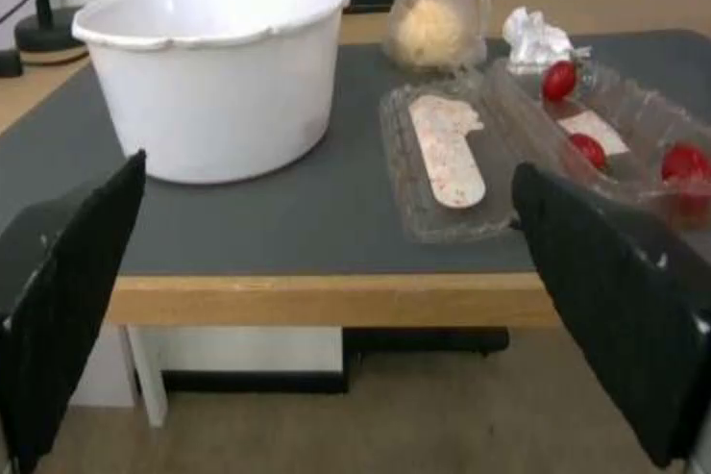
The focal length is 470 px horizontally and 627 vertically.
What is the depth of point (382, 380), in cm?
129.3
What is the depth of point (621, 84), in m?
0.38
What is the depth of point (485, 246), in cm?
28.6
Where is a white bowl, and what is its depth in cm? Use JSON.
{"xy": [215, 63], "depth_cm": 30.6}
